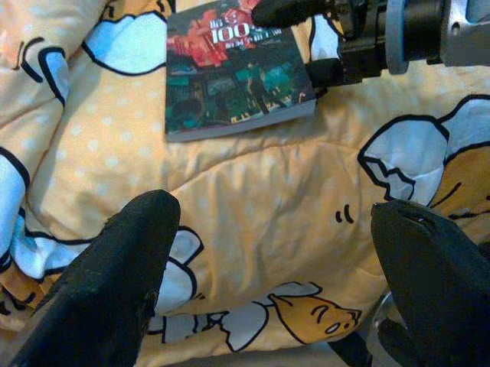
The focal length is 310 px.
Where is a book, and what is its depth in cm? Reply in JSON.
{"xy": [237, 76], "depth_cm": 31.8}
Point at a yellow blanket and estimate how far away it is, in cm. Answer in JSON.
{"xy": [272, 267], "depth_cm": 36.6}
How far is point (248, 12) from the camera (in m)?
0.361
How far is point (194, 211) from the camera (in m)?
0.300
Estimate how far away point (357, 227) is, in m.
0.353
